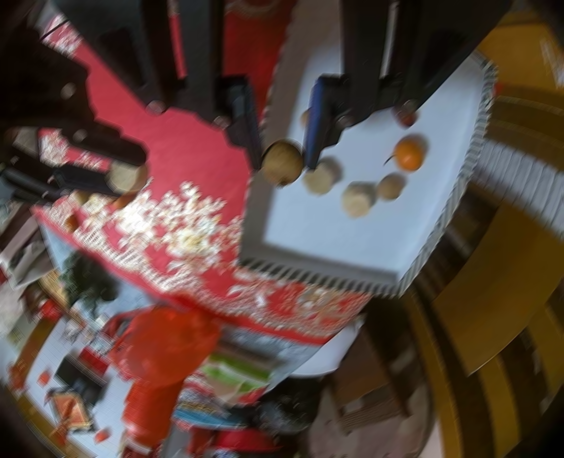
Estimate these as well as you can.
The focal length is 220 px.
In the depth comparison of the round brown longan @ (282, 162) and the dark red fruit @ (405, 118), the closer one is the round brown longan.
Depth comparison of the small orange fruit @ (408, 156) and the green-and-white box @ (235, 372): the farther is the green-and-white box.
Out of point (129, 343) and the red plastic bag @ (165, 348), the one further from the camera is the red plastic bag @ (165, 348).
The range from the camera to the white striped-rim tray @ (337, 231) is 25.5 cm.
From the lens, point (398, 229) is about 24.7 cm away.
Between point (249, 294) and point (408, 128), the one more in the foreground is point (408, 128).
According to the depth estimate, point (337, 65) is 16.6 cm from the camera.
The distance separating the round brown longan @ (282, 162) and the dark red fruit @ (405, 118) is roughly 15.2 cm.
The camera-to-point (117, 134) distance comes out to 9.0 cm.
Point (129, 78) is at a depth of 4.7 cm.
